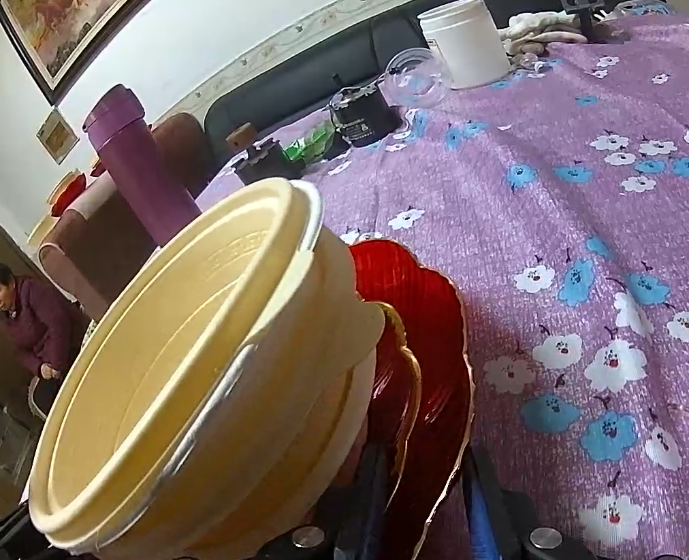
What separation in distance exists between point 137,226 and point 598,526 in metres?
1.698

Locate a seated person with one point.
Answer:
(26, 321)

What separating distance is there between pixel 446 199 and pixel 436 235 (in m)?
0.041

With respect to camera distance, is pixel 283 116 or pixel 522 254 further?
pixel 283 116

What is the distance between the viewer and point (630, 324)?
0.130 metres

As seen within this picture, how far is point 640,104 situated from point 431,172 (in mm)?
190

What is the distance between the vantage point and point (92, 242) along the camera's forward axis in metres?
1.311

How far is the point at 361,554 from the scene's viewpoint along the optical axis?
0.217 ft

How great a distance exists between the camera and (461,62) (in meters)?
0.434

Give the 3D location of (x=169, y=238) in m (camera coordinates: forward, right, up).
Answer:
(0.441, -0.196, 0.051)

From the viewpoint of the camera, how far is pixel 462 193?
0.929 ft

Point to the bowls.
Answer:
(186, 369)

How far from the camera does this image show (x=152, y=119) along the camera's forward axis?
1.954 m

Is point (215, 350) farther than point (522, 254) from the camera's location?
No

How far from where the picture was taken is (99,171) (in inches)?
58.14

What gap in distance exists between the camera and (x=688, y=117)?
0.220 meters

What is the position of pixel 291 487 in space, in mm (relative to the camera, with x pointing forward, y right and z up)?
(95, -15, -51)

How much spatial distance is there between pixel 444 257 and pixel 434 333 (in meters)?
0.109

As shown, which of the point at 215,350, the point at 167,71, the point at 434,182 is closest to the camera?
the point at 215,350
